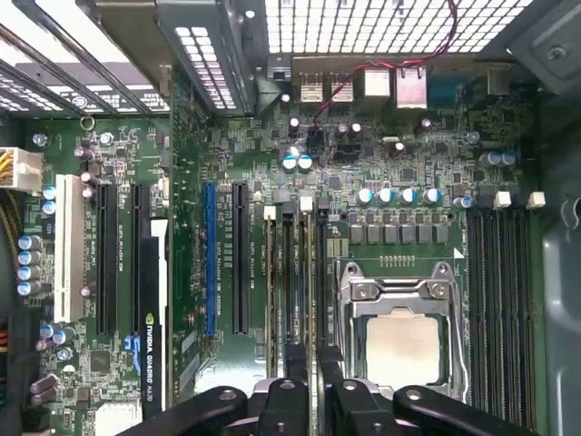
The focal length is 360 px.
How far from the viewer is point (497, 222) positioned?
219 mm

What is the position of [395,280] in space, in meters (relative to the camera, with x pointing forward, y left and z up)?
(0.216, -0.064, -0.034)

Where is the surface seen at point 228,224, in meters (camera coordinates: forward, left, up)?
(0.221, 0.037, -0.001)

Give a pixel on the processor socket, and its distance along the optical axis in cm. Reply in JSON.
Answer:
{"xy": [404, 341], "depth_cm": 21.2}

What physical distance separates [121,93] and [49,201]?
8.2 cm

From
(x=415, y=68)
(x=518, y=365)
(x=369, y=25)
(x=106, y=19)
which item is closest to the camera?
(x=106, y=19)

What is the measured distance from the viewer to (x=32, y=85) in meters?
0.179

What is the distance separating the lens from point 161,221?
0.527 feet

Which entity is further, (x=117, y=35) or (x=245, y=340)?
(x=245, y=340)

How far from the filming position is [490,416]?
9.5 cm

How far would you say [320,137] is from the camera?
219mm

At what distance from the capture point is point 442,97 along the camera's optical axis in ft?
0.730

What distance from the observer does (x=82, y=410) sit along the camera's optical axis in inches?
8.51

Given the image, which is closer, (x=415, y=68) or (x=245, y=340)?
(x=415, y=68)

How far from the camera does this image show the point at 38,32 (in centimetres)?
13.4

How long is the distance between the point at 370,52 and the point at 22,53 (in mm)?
160

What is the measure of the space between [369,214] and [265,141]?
0.078 metres

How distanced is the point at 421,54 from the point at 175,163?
0.457 feet
